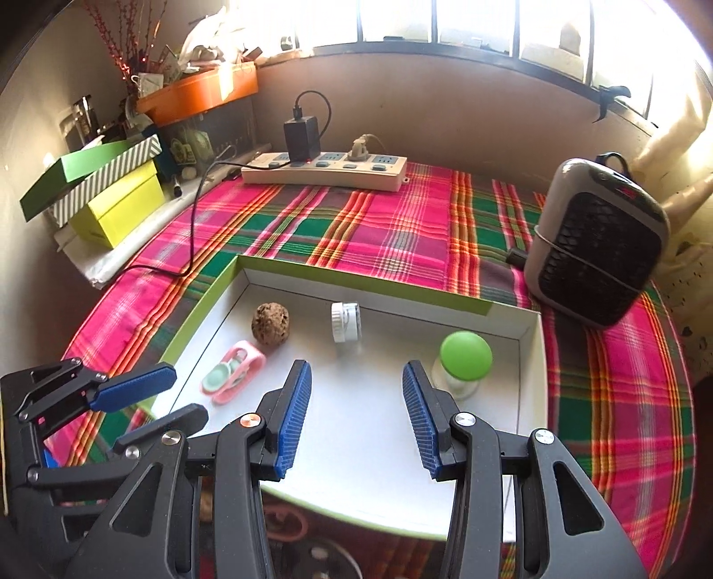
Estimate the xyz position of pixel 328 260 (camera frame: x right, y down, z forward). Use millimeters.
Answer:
(-24, -35, 252)

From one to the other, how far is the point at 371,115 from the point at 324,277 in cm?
40.6

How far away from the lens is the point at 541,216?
0.177 meters

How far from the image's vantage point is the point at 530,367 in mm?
153

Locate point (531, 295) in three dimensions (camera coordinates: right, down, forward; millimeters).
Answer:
(163, -3, 215)

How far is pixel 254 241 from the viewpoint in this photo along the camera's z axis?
0.926 ft

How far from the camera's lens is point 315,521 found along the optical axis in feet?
0.346

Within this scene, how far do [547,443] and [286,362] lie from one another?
0.165m

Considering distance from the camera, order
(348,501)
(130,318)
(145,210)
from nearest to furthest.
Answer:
(348,501) < (130,318) < (145,210)

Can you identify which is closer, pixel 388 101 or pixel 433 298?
pixel 433 298

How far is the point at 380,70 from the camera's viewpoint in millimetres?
362

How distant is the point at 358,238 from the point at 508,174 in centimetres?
34.2

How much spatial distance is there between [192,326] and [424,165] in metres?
0.403

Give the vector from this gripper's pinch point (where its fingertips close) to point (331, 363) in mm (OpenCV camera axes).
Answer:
(-17, 8, 55)

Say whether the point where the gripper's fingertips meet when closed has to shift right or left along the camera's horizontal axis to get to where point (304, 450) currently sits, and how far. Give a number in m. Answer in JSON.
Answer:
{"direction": "left", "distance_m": 0.032}

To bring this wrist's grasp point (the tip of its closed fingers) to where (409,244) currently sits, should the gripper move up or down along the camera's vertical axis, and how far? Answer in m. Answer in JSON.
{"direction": "up", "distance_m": 0.090}

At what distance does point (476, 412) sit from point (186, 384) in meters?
0.206

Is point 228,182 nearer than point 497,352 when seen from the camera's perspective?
No

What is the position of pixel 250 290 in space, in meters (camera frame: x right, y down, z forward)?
(-0.092, -0.007, 0.231)

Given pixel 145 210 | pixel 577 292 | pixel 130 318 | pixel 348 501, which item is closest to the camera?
pixel 348 501

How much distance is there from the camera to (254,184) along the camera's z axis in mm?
390

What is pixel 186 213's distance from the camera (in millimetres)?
352

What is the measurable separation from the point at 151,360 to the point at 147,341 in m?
0.025

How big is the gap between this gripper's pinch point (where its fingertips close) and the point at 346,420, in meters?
0.048

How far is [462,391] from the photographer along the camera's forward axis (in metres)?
0.159

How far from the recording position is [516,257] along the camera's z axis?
0.792 feet

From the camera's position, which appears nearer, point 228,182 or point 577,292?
point 577,292
